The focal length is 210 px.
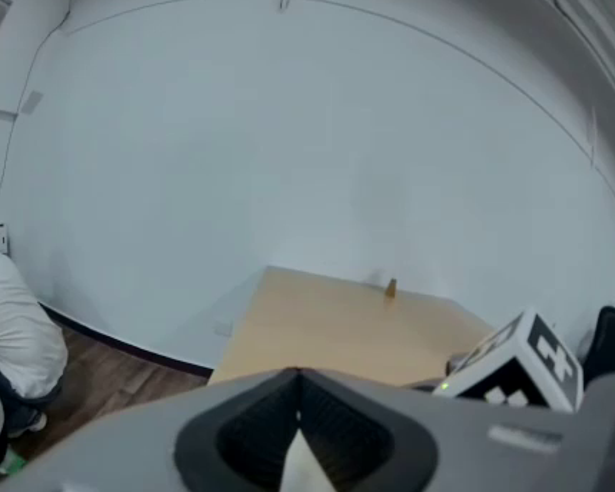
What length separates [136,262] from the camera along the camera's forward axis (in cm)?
87.9

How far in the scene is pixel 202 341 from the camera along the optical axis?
973 millimetres

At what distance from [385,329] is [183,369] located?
112.1cm

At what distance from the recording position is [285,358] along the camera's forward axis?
1.185 ft

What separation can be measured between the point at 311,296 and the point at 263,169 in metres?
0.549

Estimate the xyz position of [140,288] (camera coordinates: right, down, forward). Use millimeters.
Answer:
(-842, 204, 901)

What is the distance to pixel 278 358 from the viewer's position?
356 millimetres

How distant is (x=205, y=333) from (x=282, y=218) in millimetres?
699

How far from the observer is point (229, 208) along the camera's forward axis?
2.879 feet

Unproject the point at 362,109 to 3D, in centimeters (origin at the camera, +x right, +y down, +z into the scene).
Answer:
(24.1, -58.6, 85.0)

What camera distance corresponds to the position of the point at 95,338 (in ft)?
3.022

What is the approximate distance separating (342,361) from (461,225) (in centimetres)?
95.9

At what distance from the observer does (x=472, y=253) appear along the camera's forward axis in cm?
99.6

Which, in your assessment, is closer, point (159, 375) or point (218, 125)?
point (218, 125)

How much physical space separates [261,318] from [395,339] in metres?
0.348

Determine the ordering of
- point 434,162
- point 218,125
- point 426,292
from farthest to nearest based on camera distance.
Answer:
1. point 426,292
2. point 434,162
3. point 218,125

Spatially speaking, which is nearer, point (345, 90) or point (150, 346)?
point (345, 90)

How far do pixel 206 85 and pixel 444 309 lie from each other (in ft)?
4.633

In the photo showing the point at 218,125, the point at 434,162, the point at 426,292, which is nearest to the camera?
the point at 218,125

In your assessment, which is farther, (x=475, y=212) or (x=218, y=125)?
(x=475, y=212)

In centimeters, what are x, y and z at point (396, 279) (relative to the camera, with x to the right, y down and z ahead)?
(42.4, 15.4, 98.7)

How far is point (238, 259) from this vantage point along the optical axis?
0.917 metres

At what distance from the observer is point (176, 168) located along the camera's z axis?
0.830 metres
